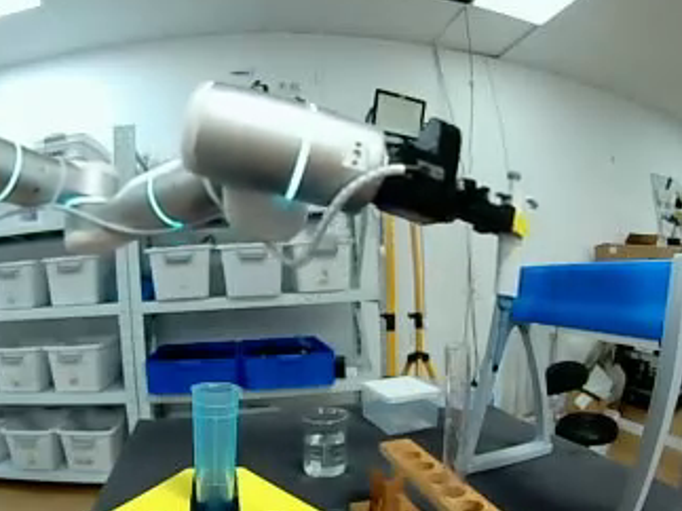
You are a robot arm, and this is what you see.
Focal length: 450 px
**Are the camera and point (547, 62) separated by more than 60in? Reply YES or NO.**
YES

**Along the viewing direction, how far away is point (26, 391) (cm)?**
165.0cm

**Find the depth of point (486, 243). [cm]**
287.8cm

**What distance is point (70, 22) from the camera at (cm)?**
200.7cm

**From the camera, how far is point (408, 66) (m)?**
2.864m

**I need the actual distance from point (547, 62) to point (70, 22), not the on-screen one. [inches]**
134.3in

